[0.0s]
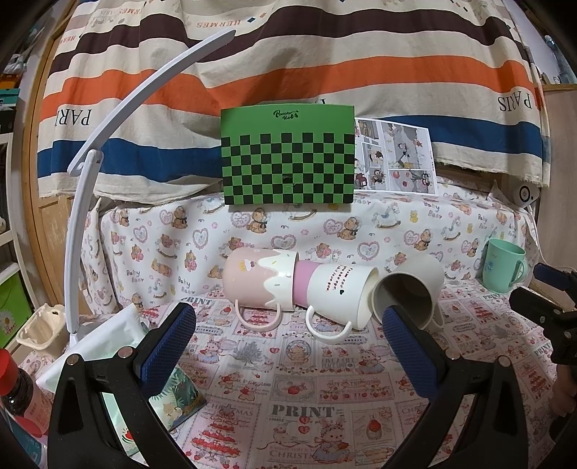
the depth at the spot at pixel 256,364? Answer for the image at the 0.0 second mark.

20.4 cm

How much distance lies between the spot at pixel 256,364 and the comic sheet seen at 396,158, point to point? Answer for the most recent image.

42.1 cm

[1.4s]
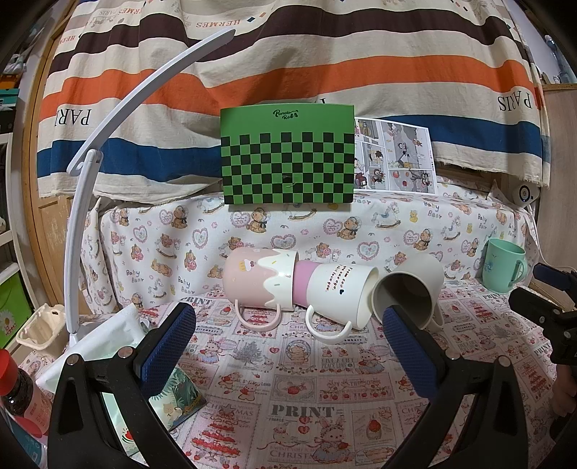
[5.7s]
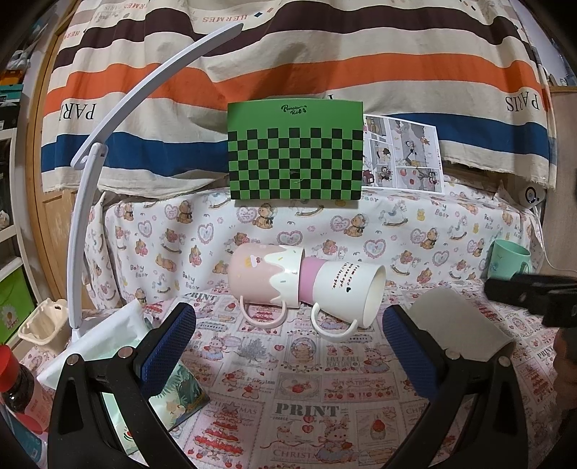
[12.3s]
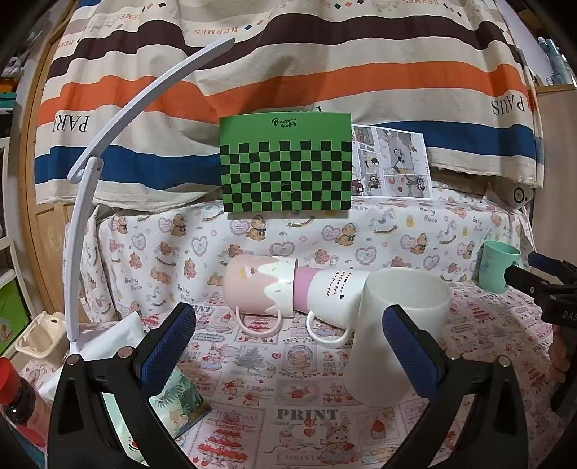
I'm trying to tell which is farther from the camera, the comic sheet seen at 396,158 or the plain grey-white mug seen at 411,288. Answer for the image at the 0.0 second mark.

the comic sheet

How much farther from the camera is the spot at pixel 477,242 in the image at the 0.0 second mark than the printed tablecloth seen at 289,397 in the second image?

14.3 cm

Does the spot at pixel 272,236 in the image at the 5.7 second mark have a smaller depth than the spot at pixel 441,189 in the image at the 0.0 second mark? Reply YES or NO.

YES

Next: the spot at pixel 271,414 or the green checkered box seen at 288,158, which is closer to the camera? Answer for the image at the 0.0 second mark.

the spot at pixel 271,414

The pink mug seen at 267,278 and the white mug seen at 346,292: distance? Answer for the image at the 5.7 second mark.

9.3 cm

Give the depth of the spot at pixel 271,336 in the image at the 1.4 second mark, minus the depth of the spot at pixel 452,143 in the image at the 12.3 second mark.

-9.6 cm

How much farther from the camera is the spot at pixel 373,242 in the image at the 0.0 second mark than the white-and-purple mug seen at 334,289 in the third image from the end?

8.3 cm

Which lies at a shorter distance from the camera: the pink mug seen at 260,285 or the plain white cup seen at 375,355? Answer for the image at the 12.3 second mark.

the plain white cup

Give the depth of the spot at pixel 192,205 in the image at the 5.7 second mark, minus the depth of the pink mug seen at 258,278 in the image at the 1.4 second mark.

5.3 cm

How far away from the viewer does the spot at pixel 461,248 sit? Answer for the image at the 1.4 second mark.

31.1 cm

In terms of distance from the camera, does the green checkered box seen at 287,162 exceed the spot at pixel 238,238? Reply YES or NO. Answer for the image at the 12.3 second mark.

NO

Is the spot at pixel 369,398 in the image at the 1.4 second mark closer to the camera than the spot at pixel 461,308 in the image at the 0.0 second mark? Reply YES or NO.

YES

